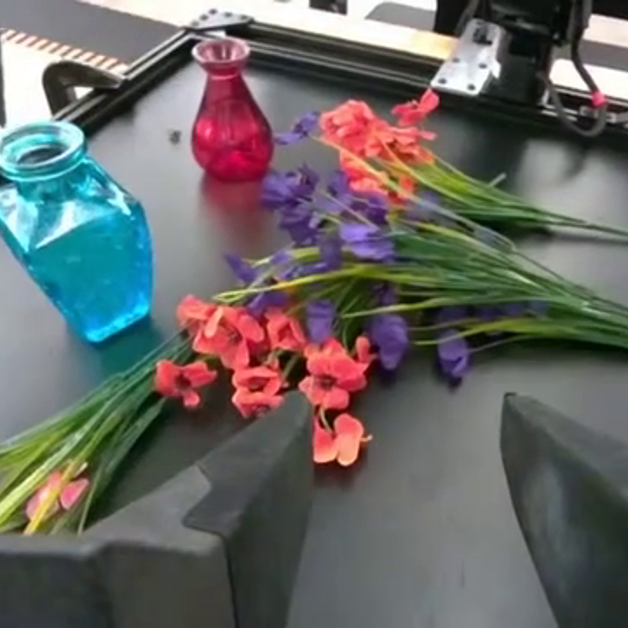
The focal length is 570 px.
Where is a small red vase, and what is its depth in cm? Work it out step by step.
Pixel: (229, 119)
Edge pixels: (232, 39), (232, 182)
Apparent size = 182 - 39 = 143 px
Real size ≈ 11.0 cm
Depth = focal length * real size / apparent size = 570 * 11.0 / 143 = 43.8 cm
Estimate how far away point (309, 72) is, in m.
0.612
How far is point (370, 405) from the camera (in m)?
0.341
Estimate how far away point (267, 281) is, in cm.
34.6
